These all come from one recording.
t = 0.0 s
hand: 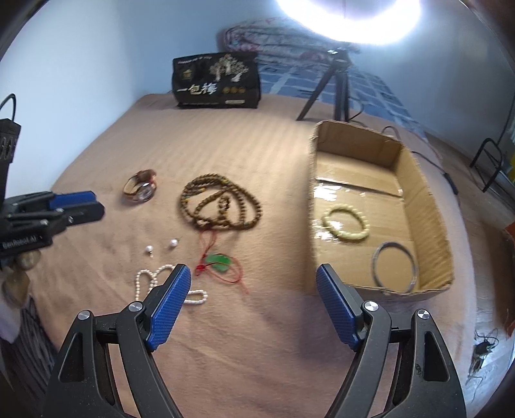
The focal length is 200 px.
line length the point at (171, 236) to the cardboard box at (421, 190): 14 inches
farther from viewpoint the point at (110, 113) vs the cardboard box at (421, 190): the point at (110, 113)
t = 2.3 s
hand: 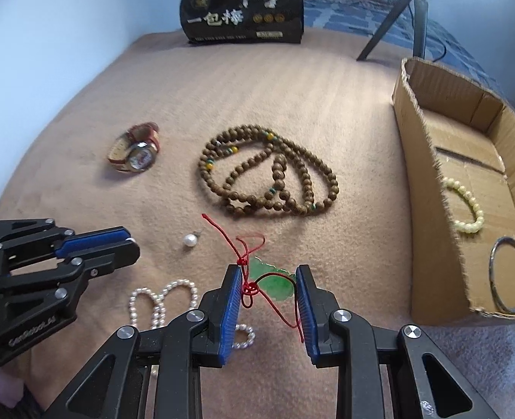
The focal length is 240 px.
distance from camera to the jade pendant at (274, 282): 6 inches
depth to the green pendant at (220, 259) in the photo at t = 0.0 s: 9 inches
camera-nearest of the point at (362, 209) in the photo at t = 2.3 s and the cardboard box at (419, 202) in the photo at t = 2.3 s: the cardboard box at (419, 202) in the photo at t = 2.3 s
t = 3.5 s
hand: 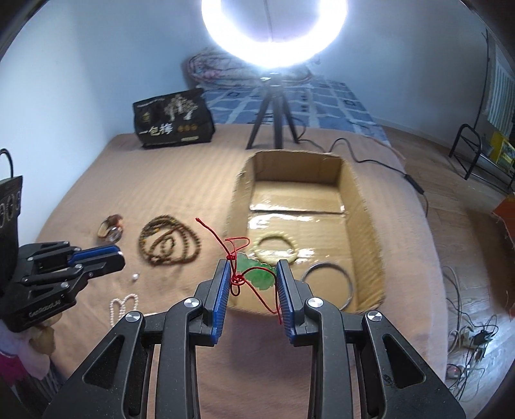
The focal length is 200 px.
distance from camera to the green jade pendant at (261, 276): 5 inches
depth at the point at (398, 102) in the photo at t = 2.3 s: 8 inches
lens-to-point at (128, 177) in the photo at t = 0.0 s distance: 12 inches
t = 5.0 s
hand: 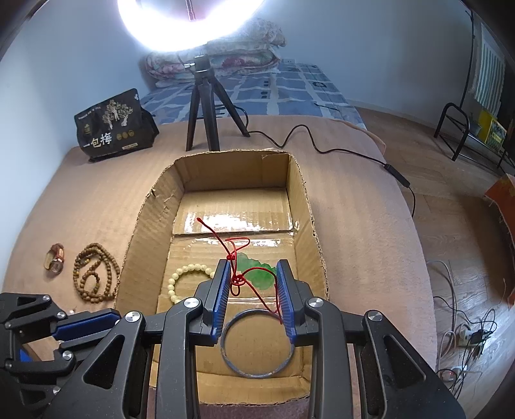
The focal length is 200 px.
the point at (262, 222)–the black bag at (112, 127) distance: 17 inches
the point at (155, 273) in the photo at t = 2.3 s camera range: 6 inches
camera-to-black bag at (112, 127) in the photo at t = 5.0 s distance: 14 inches
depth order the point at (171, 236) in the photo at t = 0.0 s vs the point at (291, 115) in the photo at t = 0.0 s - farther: the point at (291, 115) in the photo at t = 0.0 s
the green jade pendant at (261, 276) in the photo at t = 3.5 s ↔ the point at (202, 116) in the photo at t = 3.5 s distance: 18 inches
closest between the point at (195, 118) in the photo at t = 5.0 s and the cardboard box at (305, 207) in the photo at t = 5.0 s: the cardboard box at (305, 207) in the photo at t = 5.0 s
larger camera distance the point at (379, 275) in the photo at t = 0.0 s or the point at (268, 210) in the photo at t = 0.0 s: the point at (268, 210) in the photo at t = 0.0 s
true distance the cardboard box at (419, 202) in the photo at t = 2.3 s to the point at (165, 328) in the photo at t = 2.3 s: 7 inches
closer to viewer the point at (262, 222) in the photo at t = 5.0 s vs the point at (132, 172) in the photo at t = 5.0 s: the point at (262, 222) in the photo at t = 5.0 s
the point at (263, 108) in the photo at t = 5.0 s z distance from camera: 20 inches
